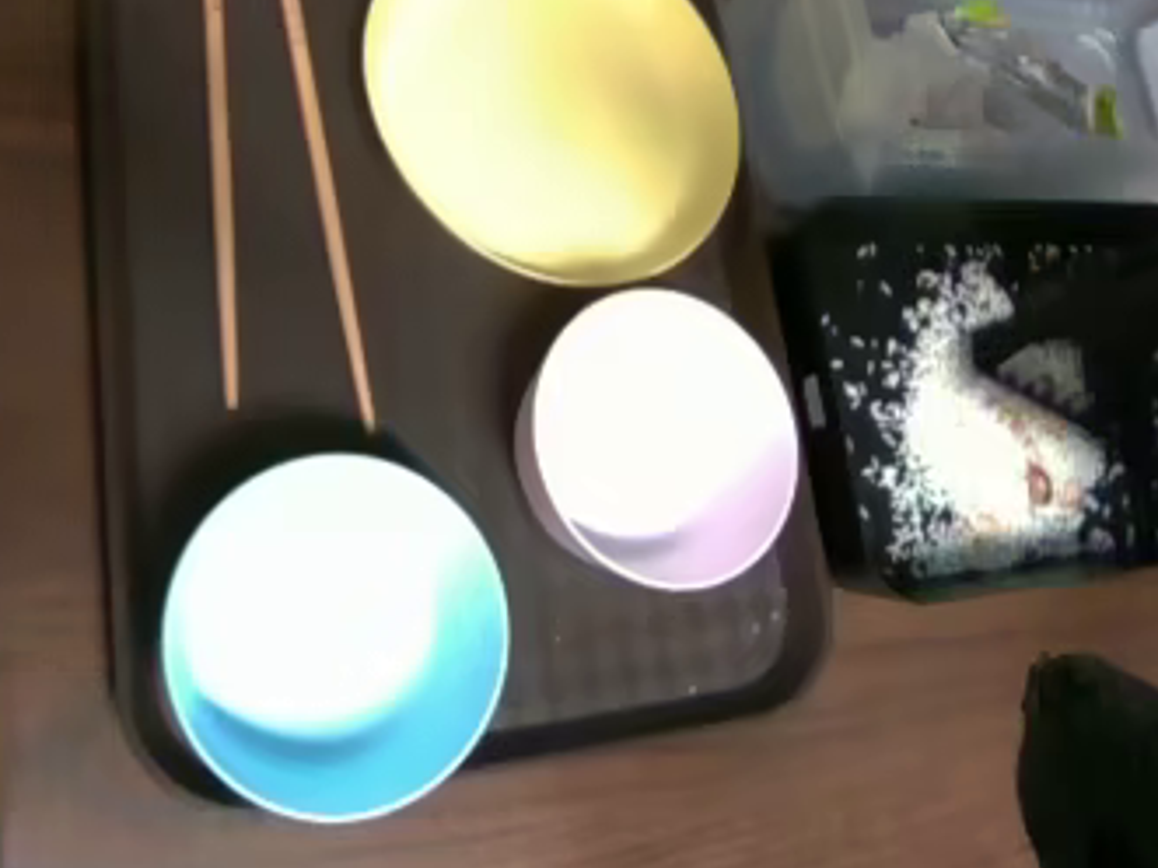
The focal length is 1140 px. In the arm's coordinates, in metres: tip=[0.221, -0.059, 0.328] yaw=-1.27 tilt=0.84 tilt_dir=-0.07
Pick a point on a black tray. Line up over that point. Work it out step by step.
Black tray: at (641, 659)
Going straight down, the gripper lands at: (89, 697)
Offset right in the image ≈ 0.218 m
Offset up in the image ≈ 0.017 m
Image right, in the arm's axes = (cos(yaw), sin(yaw)) = (cos(-1.27), sin(-1.27)) = (0.296, -0.955)
Image up, in the arm's axes = (-sin(yaw), cos(yaw)) = (0.955, 0.296)
Move = offset right · image right + offset up · image up = 0.218 · (0.296, -0.955) + 0.017 · (0.955, 0.296) = (0.081, -0.203) m
Goal = tip + move = (0.221, -0.059) + (0.081, -0.203) = (0.302, -0.262) m
Length of the move = √(0.081² + (-0.203)²) = 0.219 m
Lined up already (within 0.02 m)? 0.219 ≥ 0.02, so no
